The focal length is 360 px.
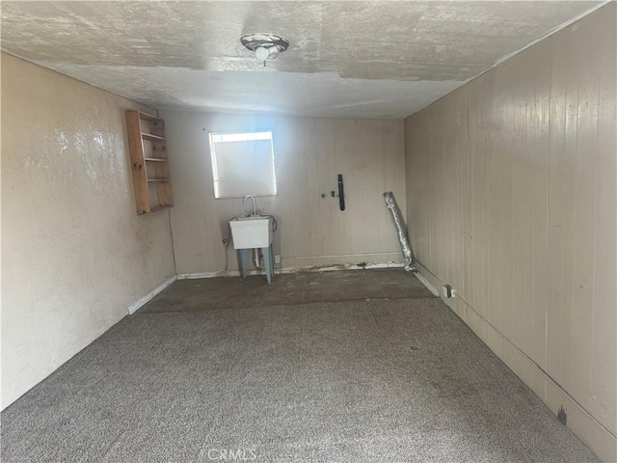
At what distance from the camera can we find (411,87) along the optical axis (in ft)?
9.88

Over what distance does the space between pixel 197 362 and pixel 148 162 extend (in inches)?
109

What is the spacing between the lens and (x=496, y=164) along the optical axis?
7.84 feet

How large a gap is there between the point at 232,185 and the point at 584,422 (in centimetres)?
421

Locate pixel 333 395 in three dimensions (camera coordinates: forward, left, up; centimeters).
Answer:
(213, -15, -97)

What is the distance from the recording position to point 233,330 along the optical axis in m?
3.13

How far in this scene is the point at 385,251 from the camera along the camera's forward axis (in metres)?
5.05

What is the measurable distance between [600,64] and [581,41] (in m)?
0.17

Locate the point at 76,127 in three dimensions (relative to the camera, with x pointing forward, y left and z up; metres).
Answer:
(2.95, 1.89, 0.84)

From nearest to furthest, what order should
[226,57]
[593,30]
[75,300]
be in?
[593,30], [226,57], [75,300]

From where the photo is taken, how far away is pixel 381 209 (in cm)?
499

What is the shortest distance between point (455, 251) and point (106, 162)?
3289 mm

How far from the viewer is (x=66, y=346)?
2.69 metres

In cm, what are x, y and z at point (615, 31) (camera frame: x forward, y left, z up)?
(141, -119, 78)

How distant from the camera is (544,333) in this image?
6.44ft

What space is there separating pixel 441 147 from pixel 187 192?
10.5 ft

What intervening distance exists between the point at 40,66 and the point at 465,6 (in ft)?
8.93

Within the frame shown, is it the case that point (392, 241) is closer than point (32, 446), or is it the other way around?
point (32, 446)

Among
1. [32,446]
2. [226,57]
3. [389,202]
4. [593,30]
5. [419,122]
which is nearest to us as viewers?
[593,30]

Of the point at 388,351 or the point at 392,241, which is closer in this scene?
the point at 388,351

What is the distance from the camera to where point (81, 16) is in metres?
1.67

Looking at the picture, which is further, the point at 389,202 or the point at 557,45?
the point at 389,202

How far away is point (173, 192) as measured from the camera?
189 inches
